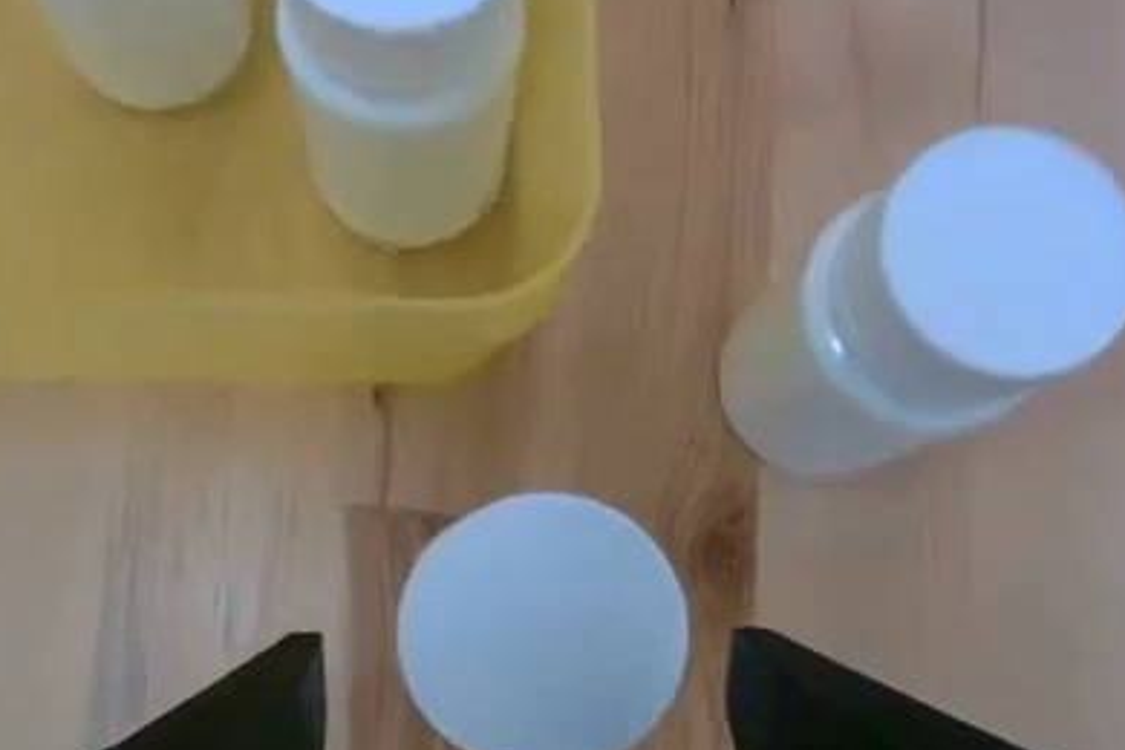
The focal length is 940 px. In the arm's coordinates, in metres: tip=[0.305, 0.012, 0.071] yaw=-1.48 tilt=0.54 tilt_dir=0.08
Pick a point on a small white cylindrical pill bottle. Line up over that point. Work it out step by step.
Small white cylindrical pill bottle: at (546, 633)
Going straight down, the gripper lands at: (533, 675)
Error right in the image ≈ 0.002 m
Error up in the image ≈ 0.006 m
Image right, in the arm's axes = (cos(yaw), sin(yaw)) = (cos(-1.48), sin(-1.48)) = (0.091, -0.996)
Image up, in the arm's axes = (-sin(yaw), cos(yaw)) = (0.996, 0.091)
Move = error right × image right + error up × image up = 0.002 × (0.091, -0.996) + 0.006 × (0.996, 0.091) = (0.006, -0.001) m
New position = tip + move = (0.305, 0.012) + (0.006, -0.001) = (0.311, 0.011) m
Distance to move = √(0.006² + (-0.001)²) = 0.006 m
Already lined up (within 0.02 m)? 0.006 < 0.02, so yes
